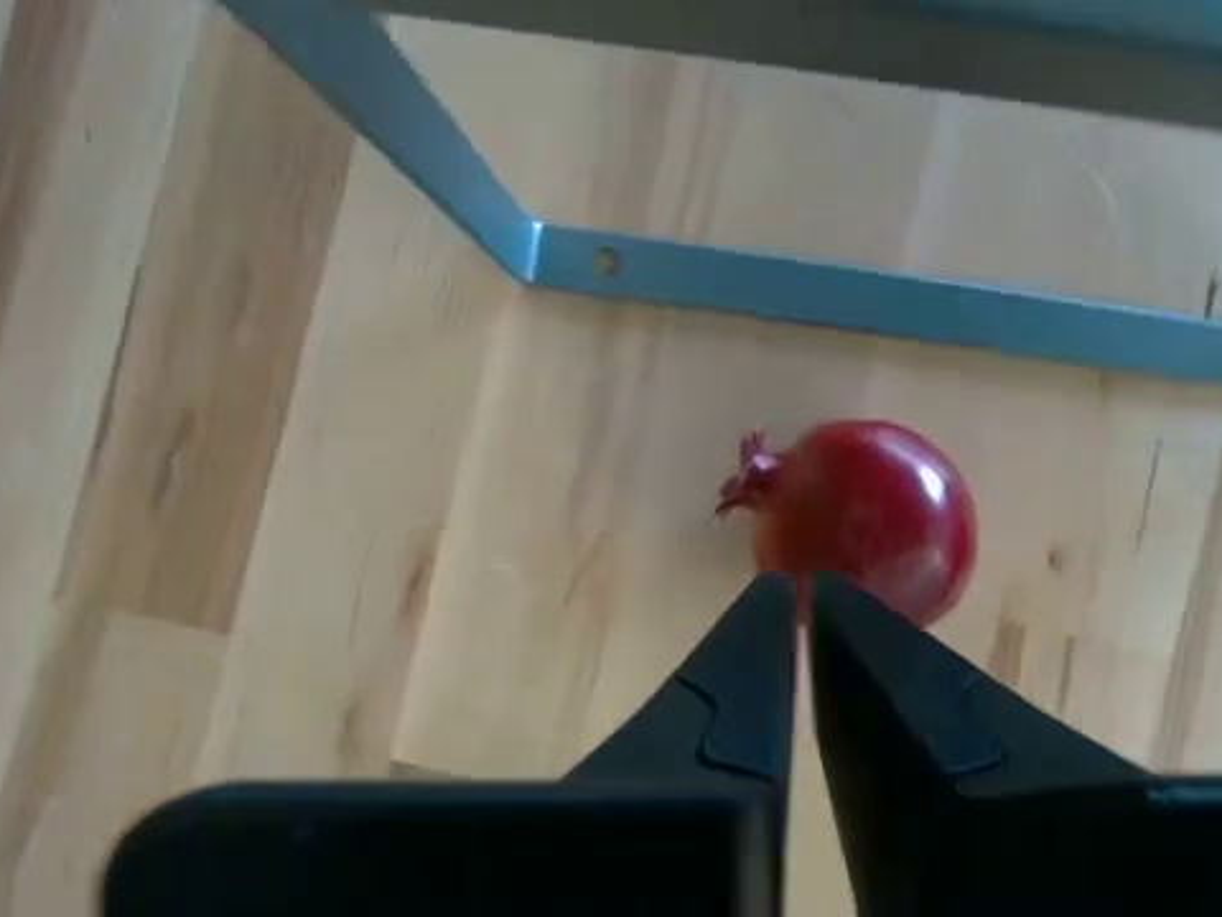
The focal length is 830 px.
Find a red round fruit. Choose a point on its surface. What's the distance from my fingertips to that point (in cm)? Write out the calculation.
Where the fingertips would meet: at (812, 600), depth ~ 10.9 cm
Red round fruit: at (859, 500), depth ~ 15.9 cm
Ahead = object depth - fingertip depth = 15.9 - 10.9 = 5.0 cm
Right of the fingertips ~ 1.4 cm
Down from the fingertips ~ -1.1 cm
Total distance = sqrt(ahead**2 + right**2 + down**2) = sqrt(5.0**2 + 1.4**2 + (-1.1)**2) = 5.3 cm
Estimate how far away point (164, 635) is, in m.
0.196
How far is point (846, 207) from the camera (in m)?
0.199
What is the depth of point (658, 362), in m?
0.199
